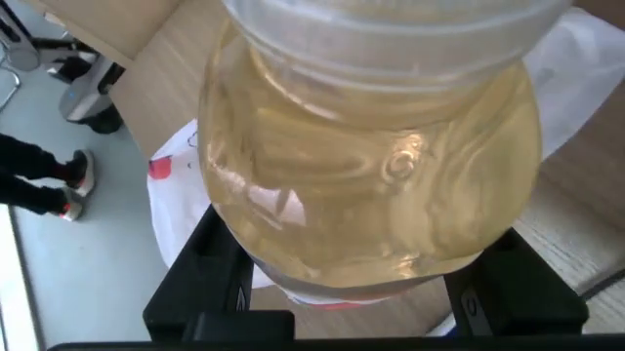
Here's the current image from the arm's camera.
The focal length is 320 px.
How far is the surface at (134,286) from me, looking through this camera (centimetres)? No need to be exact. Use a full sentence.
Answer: The surface at (134,286) is at a depth of 135 cm.
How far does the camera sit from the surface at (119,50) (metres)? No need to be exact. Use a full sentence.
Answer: In this image, the depth of the surface at (119,50) is roughly 0.52 m.
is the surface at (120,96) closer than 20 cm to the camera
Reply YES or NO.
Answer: NO
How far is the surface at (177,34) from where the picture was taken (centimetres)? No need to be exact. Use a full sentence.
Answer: Measured from the camera, the surface at (177,34) is 48 cm away.
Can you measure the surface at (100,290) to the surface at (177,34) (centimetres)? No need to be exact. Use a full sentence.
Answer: The 3D distance between the surface at (100,290) and the surface at (177,34) comes to 140 cm.
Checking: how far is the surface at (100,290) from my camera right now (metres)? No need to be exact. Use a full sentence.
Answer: The surface at (100,290) lies at roughly 1.41 m from the camera.
